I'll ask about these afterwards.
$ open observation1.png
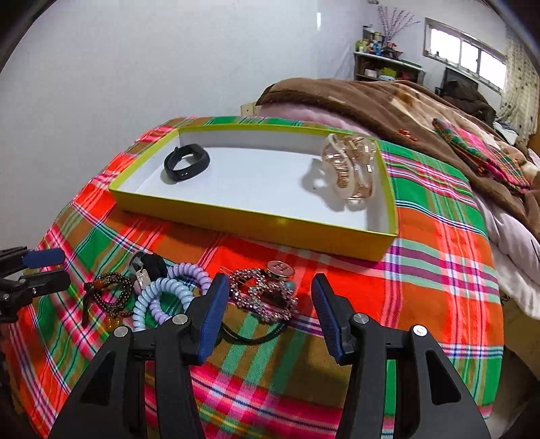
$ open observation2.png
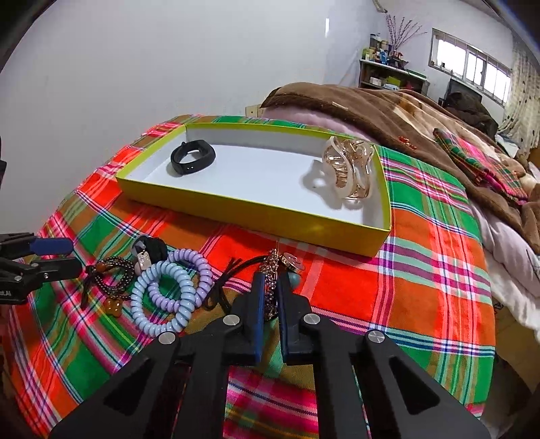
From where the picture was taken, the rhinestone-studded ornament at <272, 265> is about 0.14 metres away.
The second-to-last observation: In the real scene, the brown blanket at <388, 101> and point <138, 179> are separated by 0.64 metres, point to point.
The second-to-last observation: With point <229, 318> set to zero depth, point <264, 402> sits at -0.04 metres.
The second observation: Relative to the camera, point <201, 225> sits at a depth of 0.18 metres.
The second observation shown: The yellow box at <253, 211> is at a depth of 0.16 metres.
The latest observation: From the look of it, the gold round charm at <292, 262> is 0.14 metres from the camera.
